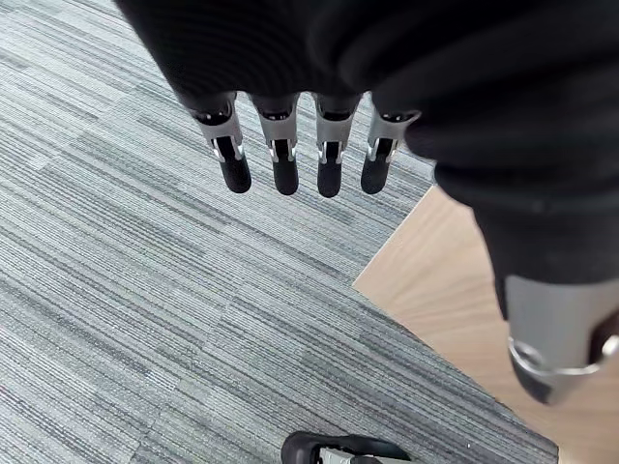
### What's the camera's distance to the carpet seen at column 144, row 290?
50.2 centimeters

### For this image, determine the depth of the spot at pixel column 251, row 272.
53.8 centimeters

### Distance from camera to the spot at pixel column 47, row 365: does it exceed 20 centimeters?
Yes

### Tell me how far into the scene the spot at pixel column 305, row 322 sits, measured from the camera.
51.2 centimeters

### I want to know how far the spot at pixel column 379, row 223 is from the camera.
61.7 centimeters

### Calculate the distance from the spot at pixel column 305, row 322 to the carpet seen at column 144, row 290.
27.8 centimeters

